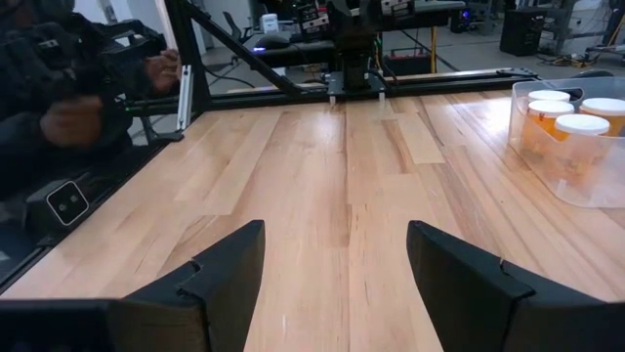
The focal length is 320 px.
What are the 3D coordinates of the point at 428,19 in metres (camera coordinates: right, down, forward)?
(0.408, -0.550, 1.089)

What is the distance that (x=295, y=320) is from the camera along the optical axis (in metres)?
0.247

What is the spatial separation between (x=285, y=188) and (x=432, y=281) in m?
0.337

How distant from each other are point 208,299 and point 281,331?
0.205 metres

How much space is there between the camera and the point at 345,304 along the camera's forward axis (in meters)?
0.256

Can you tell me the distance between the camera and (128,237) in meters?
0.360

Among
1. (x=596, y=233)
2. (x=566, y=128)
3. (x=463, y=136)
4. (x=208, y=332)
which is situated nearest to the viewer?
(x=208, y=332)

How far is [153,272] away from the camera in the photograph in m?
0.307

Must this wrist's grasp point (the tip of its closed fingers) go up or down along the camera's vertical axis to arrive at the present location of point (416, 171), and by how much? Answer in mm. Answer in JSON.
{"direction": "up", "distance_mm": 26}

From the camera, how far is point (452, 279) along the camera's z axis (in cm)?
7.9

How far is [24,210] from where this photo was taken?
364 mm

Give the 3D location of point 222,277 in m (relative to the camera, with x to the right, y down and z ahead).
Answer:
(-0.019, 0.021, 0.065)

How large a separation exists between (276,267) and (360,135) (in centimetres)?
31.3

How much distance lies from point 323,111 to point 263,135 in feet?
0.488

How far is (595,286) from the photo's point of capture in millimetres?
247

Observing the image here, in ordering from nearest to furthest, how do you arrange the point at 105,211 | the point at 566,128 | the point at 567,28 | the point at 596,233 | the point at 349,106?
the point at 596,233
the point at 566,128
the point at 105,211
the point at 349,106
the point at 567,28

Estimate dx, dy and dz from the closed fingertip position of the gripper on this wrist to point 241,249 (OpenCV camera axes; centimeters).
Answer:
(-2.8, 0.0, -3.0)

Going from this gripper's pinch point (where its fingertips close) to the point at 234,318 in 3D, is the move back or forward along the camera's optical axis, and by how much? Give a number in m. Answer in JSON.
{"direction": "back", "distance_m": 0.035}

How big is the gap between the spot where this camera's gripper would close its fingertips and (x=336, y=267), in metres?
0.193

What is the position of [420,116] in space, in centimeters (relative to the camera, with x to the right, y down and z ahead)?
(20.3, -11.2, 58.5)

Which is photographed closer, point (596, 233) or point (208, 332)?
point (208, 332)

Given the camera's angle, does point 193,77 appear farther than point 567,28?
No

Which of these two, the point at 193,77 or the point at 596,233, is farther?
the point at 193,77

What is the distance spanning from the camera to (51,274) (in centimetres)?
31.8

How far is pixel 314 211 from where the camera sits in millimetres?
368

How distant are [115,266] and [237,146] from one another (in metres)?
0.284

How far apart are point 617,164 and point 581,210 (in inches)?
2.14
